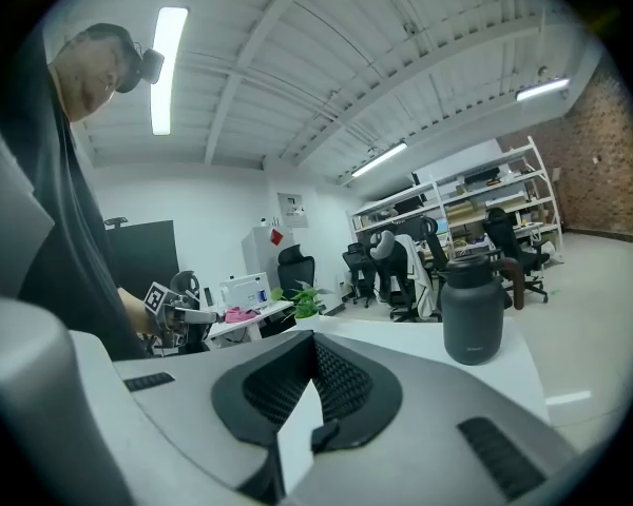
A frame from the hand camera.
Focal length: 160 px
<question>i need the depth for pixel (351, 122)
Report lengths in m. Just the number.</question>
<answer>1.80</answer>
<question>i need the depth for the cloth located at (240, 313)
Report lengths in m. Just the number.</question>
<answer>0.95</answer>
<question>i need the depth for pixel (449, 239)
Report lengths in m. Just the number.</question>
<answer>2.03</answer>
<question>i need the depth for pixel (380, 250)
Report lengths in m. Just the number.</question>
<answer>1.36</answer>
